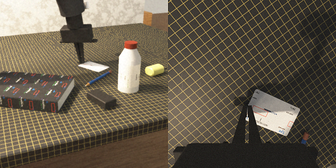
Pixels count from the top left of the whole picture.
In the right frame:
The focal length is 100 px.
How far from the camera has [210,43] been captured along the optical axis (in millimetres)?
149

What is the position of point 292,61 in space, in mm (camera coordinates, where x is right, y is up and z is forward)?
(66, 37, 168)

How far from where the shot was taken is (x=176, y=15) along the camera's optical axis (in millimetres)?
140

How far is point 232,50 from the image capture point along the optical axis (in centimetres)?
15.4

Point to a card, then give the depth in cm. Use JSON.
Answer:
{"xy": [273, 112], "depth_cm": 17.3}

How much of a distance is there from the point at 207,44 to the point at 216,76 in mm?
48

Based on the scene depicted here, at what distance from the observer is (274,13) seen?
0.514 ft

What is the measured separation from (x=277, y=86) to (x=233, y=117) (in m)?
0.088

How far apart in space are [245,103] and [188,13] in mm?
152

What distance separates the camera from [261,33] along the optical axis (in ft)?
0.515

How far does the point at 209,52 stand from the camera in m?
0.150

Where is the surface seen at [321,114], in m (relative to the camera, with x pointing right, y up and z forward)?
(0.123, -0.055, 0.186)

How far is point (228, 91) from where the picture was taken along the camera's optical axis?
160 mm

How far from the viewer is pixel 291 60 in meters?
0.168

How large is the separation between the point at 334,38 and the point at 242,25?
15.3 cm
